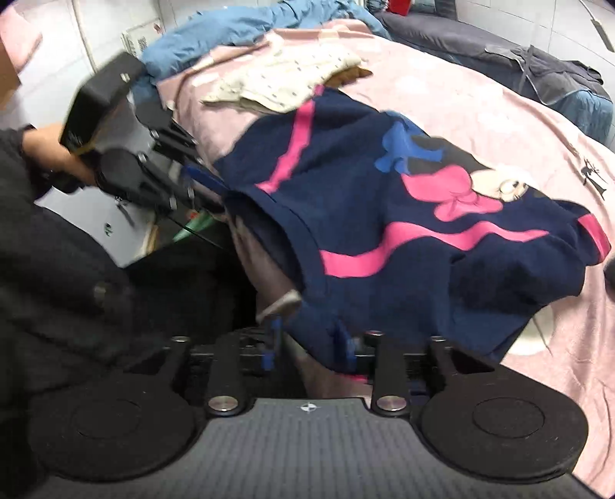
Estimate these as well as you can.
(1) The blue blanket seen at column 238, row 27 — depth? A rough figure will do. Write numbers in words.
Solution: sixty-seven centimetres
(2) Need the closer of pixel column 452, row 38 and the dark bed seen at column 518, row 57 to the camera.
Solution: the dark bed seen at column 518, row 57
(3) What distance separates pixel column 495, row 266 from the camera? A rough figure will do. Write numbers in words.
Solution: seventeen centimetres
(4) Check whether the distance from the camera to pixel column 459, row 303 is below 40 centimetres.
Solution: yes
